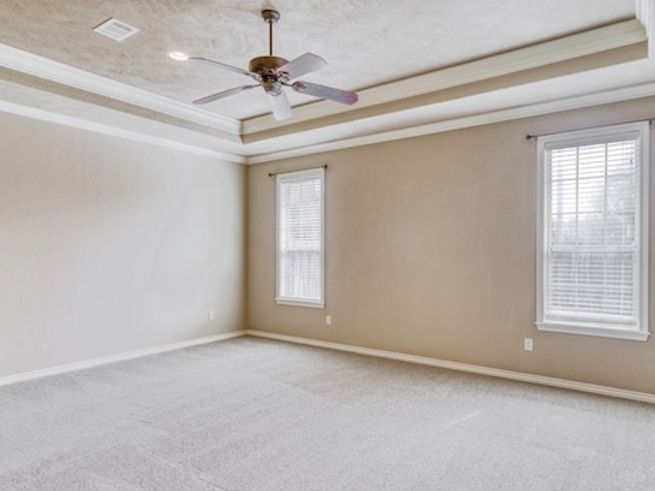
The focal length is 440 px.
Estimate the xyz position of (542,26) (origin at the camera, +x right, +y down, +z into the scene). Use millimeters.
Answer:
(1619, -1644, 3253)

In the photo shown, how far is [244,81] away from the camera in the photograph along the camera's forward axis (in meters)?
4.38

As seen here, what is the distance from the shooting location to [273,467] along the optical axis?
2.65 meters

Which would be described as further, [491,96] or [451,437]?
[491,96]

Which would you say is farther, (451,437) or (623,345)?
(623,345)

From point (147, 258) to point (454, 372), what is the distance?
3.98 meters

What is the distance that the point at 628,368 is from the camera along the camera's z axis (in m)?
3.72

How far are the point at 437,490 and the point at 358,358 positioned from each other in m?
2.96

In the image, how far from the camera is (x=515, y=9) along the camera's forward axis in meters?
3.03

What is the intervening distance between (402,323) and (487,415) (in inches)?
74.6

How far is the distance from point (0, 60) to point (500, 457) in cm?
488

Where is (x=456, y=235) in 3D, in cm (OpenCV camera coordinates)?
(143, -11, 479)

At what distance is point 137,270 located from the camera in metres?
5.58

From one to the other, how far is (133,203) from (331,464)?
419 centimetres

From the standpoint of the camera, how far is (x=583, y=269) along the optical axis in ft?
13.1

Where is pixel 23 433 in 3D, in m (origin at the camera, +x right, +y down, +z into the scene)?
(-2.17, 1.35, 3.24)

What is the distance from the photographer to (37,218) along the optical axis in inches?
187

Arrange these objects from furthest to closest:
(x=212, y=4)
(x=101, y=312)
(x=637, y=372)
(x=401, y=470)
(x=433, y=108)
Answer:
(x=101, y=312), (x=433, y=108), (x=637, y=372), (x=212, y=4), (x=401, y=470)

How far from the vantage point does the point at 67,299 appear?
4.93 m

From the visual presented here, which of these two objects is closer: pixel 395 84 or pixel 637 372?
pixel 637 372

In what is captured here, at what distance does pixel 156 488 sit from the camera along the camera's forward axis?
245cm

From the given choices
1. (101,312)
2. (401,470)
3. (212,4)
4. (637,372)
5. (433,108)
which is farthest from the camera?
(101,312)

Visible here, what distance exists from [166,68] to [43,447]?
3222mm
